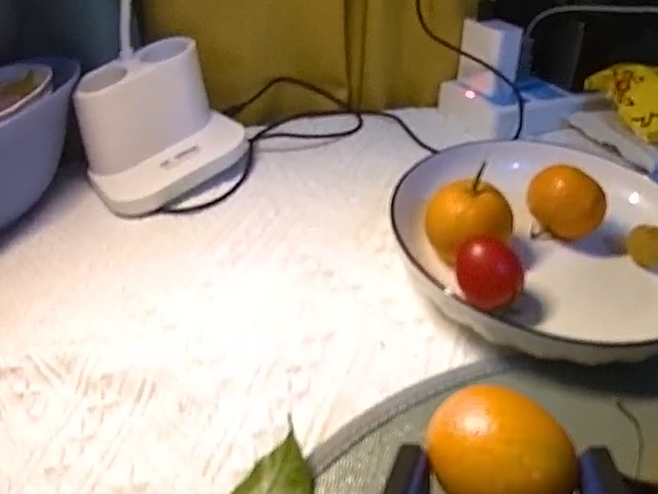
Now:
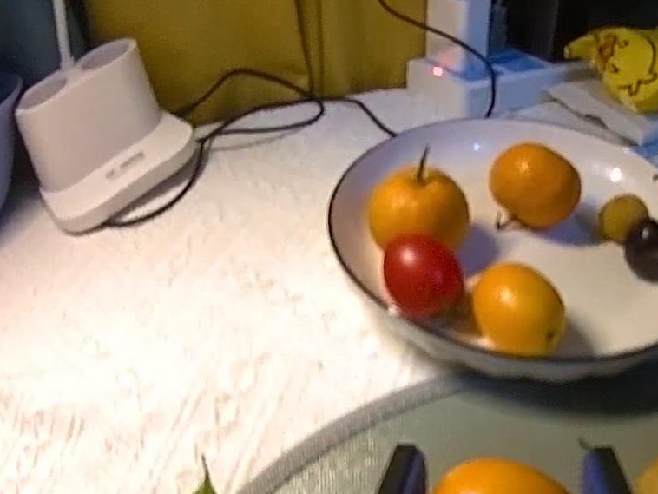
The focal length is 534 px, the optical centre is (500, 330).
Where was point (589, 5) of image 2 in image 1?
[608, 41]
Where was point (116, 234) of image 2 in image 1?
[171, 220]
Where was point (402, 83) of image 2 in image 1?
[433, 103]
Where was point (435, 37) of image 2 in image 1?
[468, 62]
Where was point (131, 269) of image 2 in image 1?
[191, 252]
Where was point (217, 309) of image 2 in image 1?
[282, 292]
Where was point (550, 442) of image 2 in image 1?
[582, 416]
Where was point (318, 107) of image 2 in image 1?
[356, 119]
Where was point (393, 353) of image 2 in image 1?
[447, 338]
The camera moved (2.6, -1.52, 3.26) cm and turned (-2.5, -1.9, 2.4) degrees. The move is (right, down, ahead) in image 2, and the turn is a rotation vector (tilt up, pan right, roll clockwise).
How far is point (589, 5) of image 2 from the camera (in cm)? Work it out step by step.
In image 1: (608, 41)
Lens distortion: too large to triangulate
Estimated depth ≈ 35.6 cm
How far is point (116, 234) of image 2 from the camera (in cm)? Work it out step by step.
In image 1: (171, 220)
Lens distortion: too large to triangulate
Estimated depth ≈ 23.2 cm
